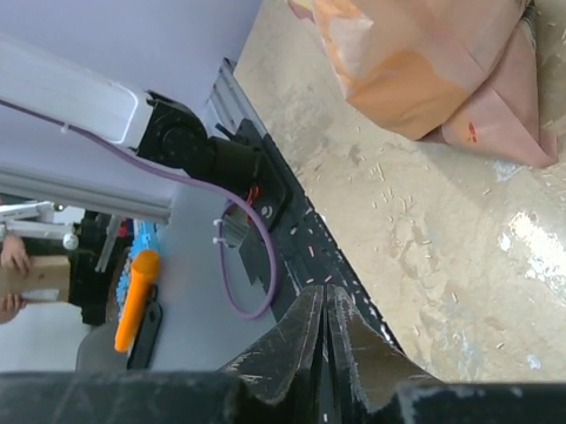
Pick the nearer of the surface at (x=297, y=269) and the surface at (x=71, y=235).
surface at (x=297, y=269)

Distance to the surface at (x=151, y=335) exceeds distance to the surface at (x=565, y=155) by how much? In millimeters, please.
556

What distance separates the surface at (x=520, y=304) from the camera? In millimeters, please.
247

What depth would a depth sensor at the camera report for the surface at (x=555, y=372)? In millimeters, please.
221

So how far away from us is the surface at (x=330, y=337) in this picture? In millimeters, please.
97

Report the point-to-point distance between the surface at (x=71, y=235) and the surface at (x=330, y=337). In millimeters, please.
1640

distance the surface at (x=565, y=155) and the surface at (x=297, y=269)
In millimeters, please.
271

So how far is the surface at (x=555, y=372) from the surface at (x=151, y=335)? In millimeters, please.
694

